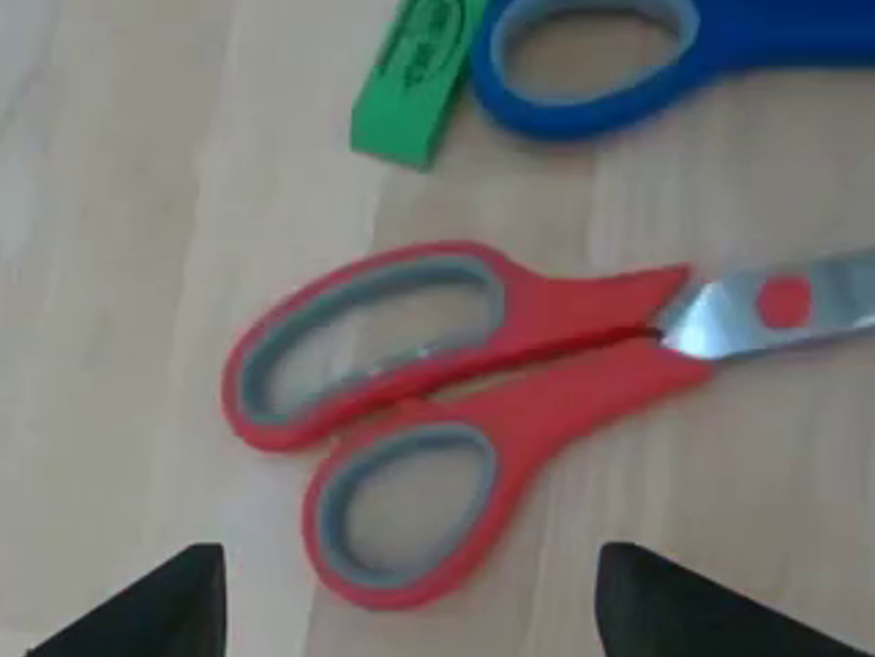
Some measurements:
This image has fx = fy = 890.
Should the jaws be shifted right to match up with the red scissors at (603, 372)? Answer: Yes
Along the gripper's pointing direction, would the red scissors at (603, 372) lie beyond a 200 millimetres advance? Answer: No
